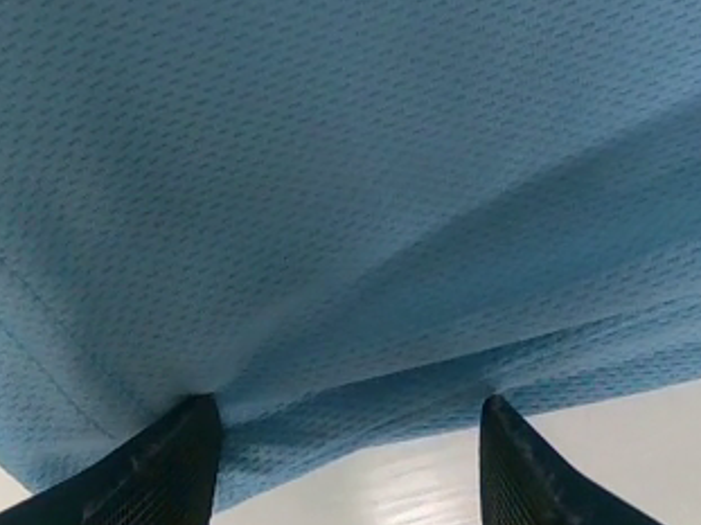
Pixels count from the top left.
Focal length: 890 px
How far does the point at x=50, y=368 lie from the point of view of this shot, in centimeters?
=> 12.8
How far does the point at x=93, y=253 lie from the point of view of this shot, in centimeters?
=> 11.8
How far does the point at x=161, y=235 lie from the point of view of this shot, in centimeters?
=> 11.7
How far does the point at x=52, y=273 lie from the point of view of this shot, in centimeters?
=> 11.8
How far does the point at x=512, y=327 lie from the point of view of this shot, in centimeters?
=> 13.5
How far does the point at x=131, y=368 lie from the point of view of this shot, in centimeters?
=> 13.2
